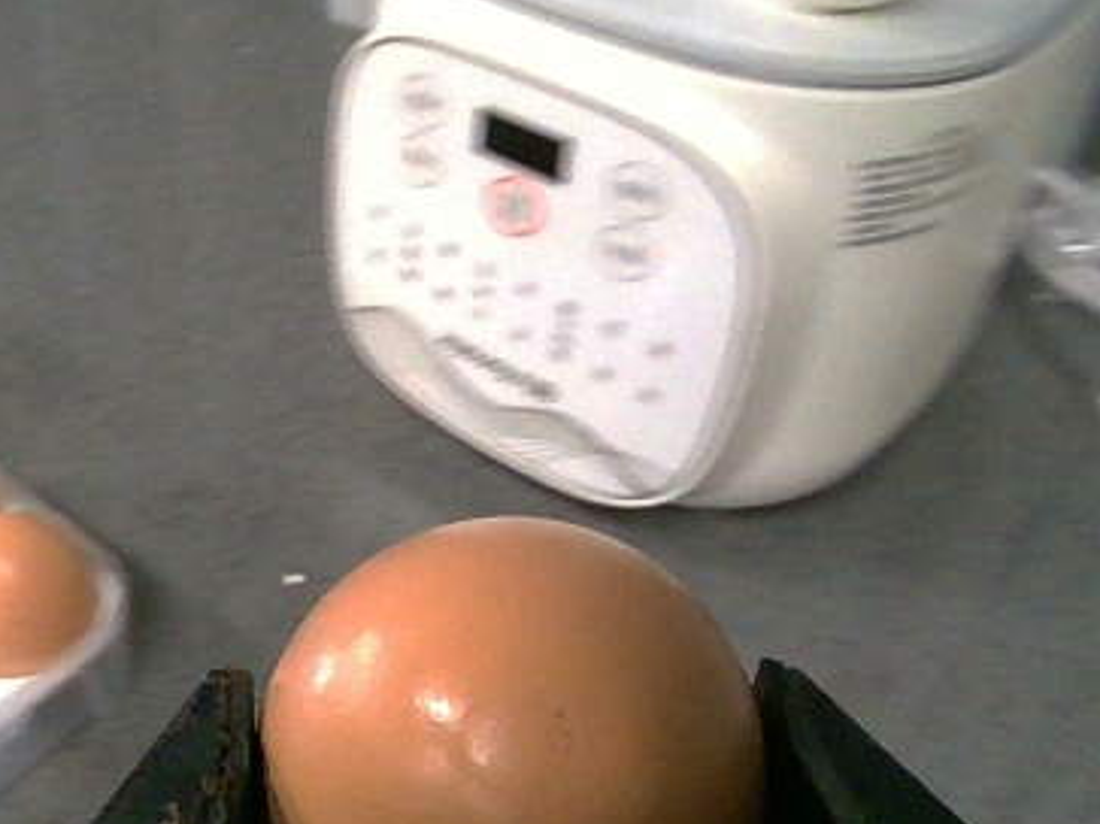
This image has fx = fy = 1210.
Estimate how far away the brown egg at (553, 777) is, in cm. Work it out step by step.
Physical span ≈ 3.6 cm
Endpoints: (268, 777), (762, 777)
Span in the image = 762 − 268 = 494 px
Distance from the camera = focal length × physical span / span in the image = 1210 × 3.6 / 494 = 8.8 cm
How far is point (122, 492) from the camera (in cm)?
41.6
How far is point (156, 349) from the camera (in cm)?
47.5
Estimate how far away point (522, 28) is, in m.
0.32
